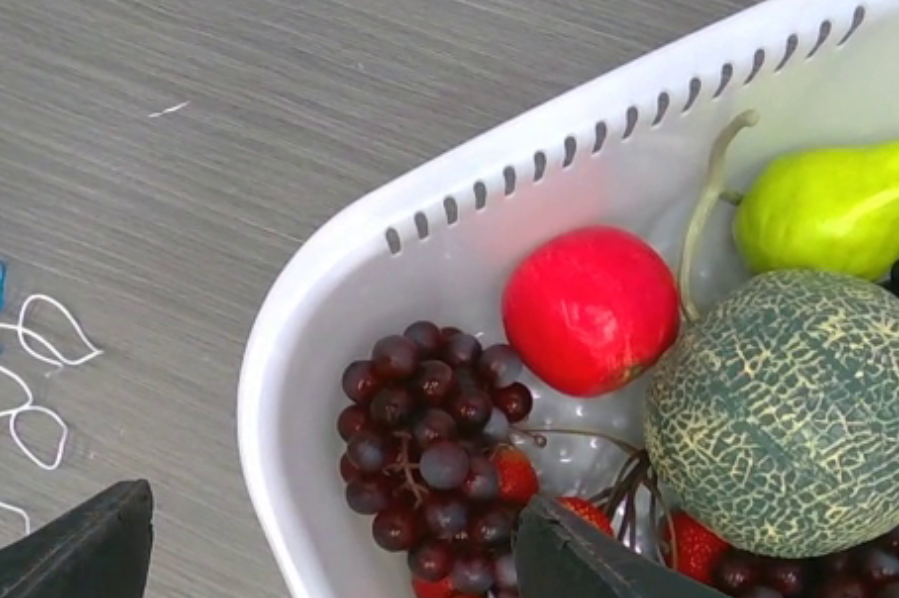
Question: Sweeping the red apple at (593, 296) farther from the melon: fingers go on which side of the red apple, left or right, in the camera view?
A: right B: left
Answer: A: right

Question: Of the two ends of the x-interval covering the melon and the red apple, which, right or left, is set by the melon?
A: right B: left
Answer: A: right

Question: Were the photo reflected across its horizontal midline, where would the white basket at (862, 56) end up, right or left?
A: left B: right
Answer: B: right

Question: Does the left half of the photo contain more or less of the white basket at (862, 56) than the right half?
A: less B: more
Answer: A: less

